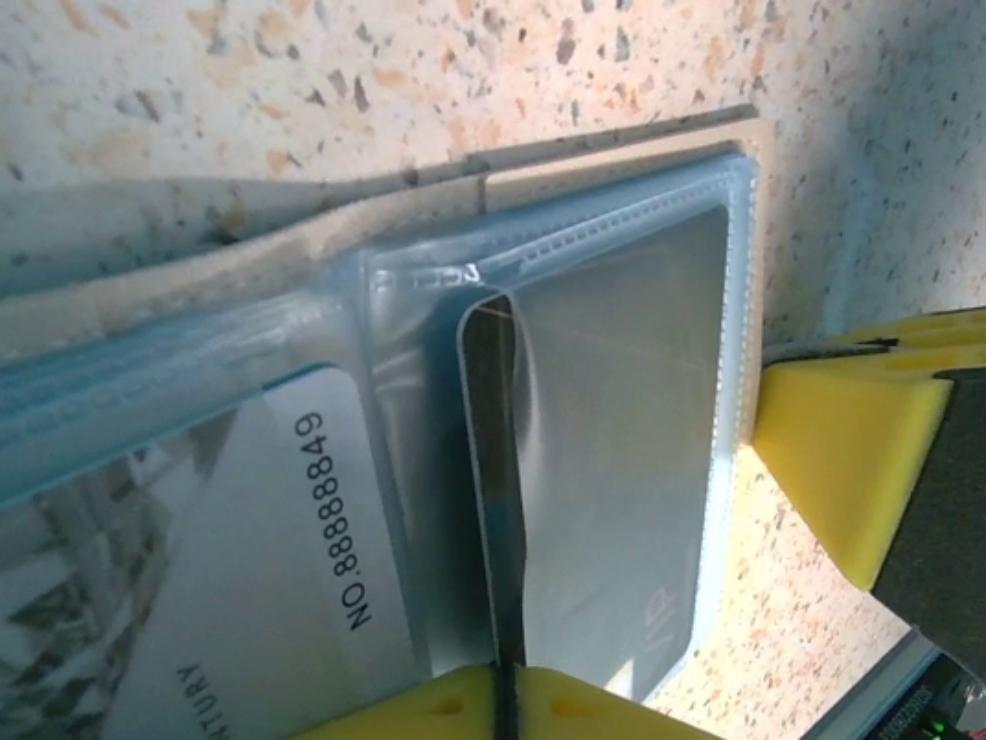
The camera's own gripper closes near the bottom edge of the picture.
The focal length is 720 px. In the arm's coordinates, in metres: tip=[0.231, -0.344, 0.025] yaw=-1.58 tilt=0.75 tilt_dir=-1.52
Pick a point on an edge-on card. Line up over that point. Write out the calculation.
Edge-on card: at (495, 479)
Spot straight below the gripper: (440, 649)
Gap right in the picture ~ 0.000 m
Gap up in the picture ~ 0.032 m
Picture right, in the arm's axes = (cos(yaw), sin(yaw)) = (cos(-1.58), sin(-1.58)) = (-0.009, -1.000)
Picture up, in the arm's axes = (-sin(yaw), cos(yaw)) = (1.000, -0.009)
Move = gap right * picture right + gap up * picture up = 0.000 * (-0.009, -1.000) + 0.032 * (1.000, -0.009) = (0.032, 0.000) m
Target = tip + move = (0.231, -0.344) + (0.032, 0.000) = (0.263, -0.344) m
Distance to move = sqrt(0.032**2 + 0.000**2) = 0.032 m
Lined up already (within 0.02 m)? 0.032 >= 0.02, so no
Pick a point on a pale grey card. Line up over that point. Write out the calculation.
Pale grey card: at (186, 608)
Spot straight below the gripper: (440, 649)
Gap right in the picture ~ -0.034 m
Gap up in the picture ~ 0.032 m
Picture right, in the arm's axes = (cos(yaw), sin(yaw)) = (cos(-1.58), sin(-1.58)) = (-0.009, -1.000)
Picture up, in the arm's axes = (-sin(yaw), cos(yaw)) = (1.000, -0.009)
Move = gap right * picture right + gap up * picture up = -0.034 * (-0.009, -1.000) + 0.032 * (1.000, -0.009) = (0.032, 0.034) m
Target = tip + move = (0.231, -0.344) + (0.032, 0.034) = (0.263, -0.310) m
Distance to move = sqrt(0.032**2 + 0.034**2) = 0.047 m
Lined up already (within 0.02 m)? 0.047 >= 0.02, so no
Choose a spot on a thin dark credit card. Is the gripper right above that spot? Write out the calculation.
Thin dark credit card: at (495, 516)
Spot straight below the gripper: (440, 649)
Gap right in the picture ~ 0.000 m
Gap up in the picture ~ 0.028 m
Picture right, in the arm's axes = (cos(yaw), sin(yaw)) = (cos(-1.58), sin(-1.58)) = (-0.009, -1.000)
Picture up, in the arm's axes = (-sin(yaw), cos(yaw)) = (1.000, -0.009)
Move = gap right * picture right + gap up * picture up = 0.000 * (-0.009, -1.000) + 0.028 * (1.000, -0.009) = (0.028, 0.000) m
Target = tip + move = (0.231, -0.344) + (0.028, 0.000) = (0.259, -0.344) m
Distance to move = sqrt(0.028**2 + 0.000**2) = 0.028 m
Lined up (within 0.02 m)? 0.028 >= 0.02, so no
